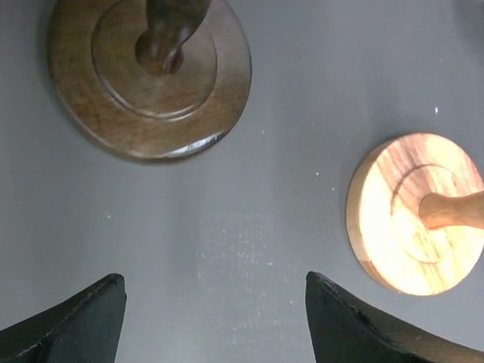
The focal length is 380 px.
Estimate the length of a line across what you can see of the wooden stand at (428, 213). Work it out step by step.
Physical span ≈ 15.3 cm
Opposite edges: (381, 283), (467, 156)
Span in the image = √((467 − 381)² + (283 − 156)²) = 153 px
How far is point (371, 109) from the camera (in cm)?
36.3
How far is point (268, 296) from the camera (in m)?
0.33
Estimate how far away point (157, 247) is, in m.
0.31
